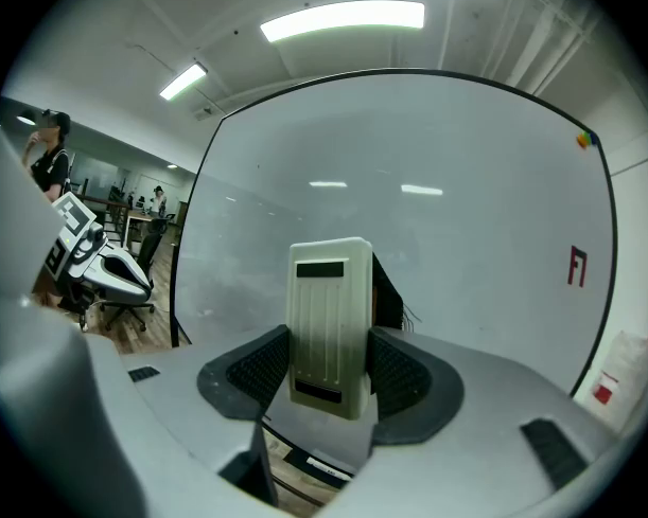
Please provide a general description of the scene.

The wide-angle view shows a pale, ribbed rectangular object held between two dark gripper fingers in front of a large whiteboard. To the left, a person wearing a cap and dark clothing stands near an office chair, with a room and wooden-looking floor beyond. Bright light fixtures are mounted on the white ceiling.

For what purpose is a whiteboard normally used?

A whiteboard is normally used for writing or drawing with erasable markers.

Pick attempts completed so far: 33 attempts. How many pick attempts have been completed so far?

33 attempts.

How much distance separates the camera from the point at (328, 313)? (in cm)

10.0

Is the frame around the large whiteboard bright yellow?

No, the frame is black.

